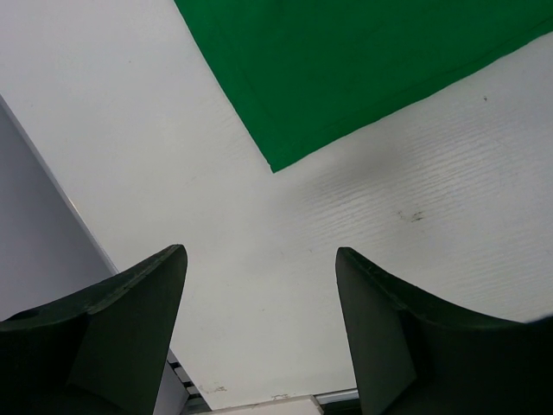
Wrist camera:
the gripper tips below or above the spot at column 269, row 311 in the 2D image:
above
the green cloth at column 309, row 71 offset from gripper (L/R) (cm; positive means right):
3
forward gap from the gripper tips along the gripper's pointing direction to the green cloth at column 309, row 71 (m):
0.13
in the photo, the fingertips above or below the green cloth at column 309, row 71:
below
